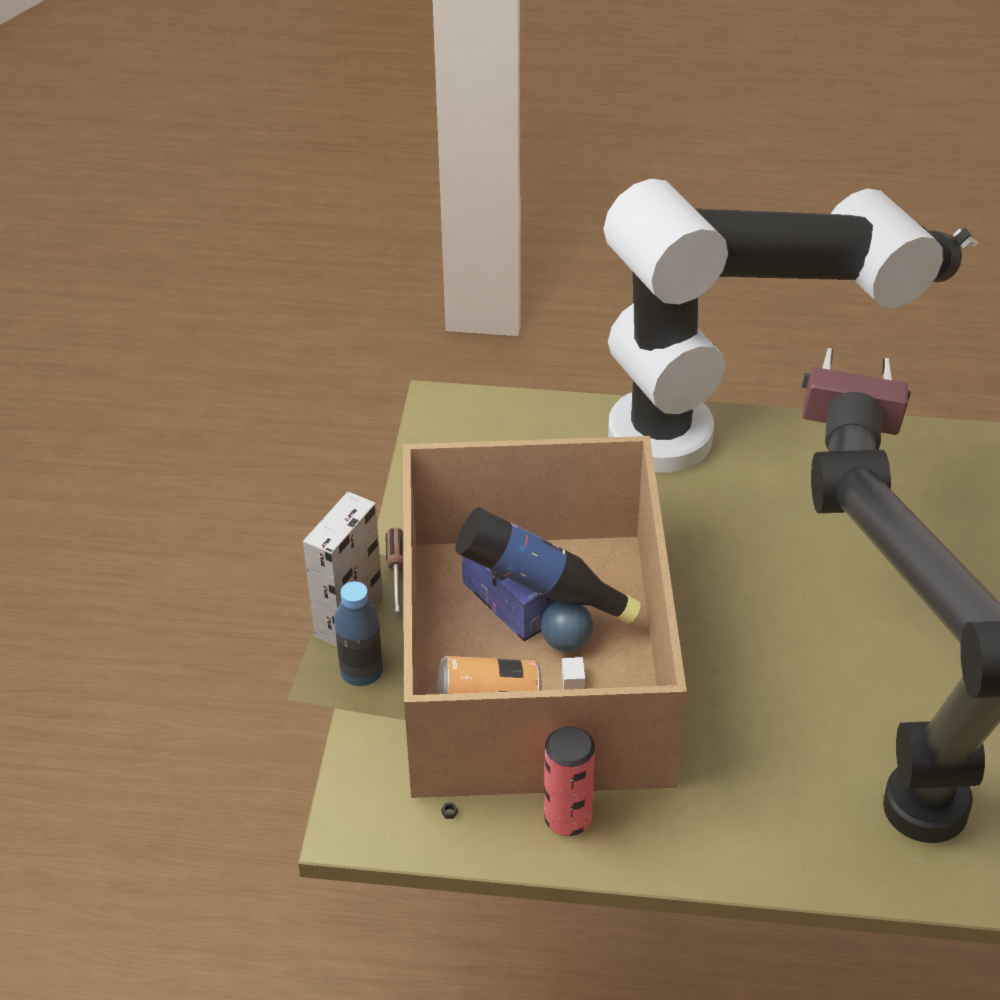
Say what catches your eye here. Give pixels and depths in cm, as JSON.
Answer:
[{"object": "screwdriver", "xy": [395, 558], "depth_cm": 230.9}, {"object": "block", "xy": [573, 673], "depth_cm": 217.1}]

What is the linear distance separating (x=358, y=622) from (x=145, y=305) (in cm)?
194.1

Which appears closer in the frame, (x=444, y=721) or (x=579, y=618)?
(x=444, y=721)

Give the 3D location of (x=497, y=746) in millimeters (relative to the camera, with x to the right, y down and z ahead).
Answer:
(-3, 269, 2017)

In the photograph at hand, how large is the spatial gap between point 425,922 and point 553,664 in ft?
2.55

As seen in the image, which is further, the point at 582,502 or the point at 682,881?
the point at 582,502

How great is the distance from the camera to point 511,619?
2235mm

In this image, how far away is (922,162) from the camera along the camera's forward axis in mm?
4231

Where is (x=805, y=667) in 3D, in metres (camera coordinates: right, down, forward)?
(0.364, 0.200, 2.206)

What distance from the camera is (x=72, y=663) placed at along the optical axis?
10.472 feet

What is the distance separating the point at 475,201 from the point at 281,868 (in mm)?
1372

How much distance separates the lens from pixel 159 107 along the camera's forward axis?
174.12 inches

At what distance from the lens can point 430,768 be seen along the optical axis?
2.04m

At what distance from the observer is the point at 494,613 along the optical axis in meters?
2.27

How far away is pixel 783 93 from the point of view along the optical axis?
4.44 meters

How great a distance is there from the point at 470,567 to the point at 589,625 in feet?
0.57

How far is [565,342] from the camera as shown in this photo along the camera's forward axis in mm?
3789
